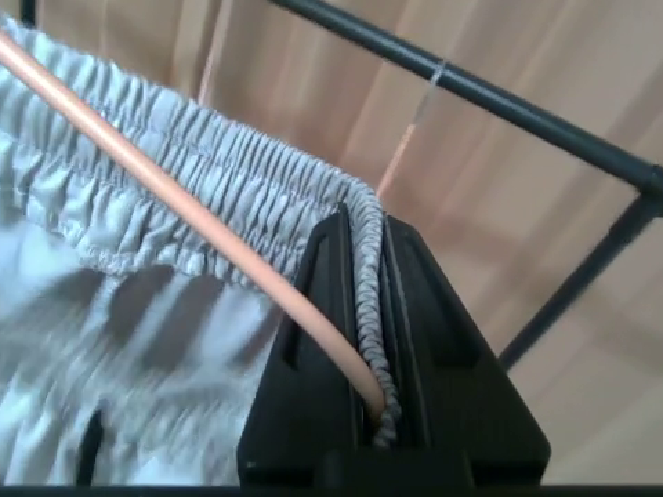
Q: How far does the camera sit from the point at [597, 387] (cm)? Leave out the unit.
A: 88.0
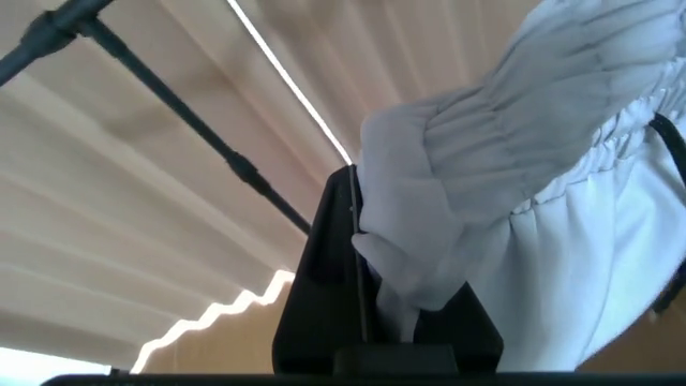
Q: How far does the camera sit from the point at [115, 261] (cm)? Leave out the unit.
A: 104.2
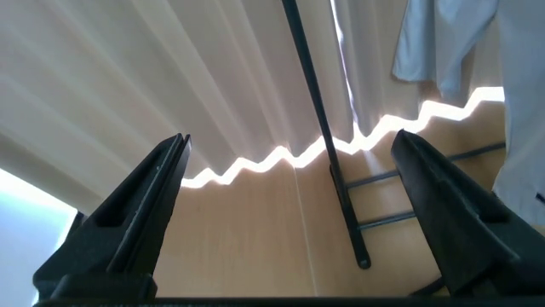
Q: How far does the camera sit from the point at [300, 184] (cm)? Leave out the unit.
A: 106.6
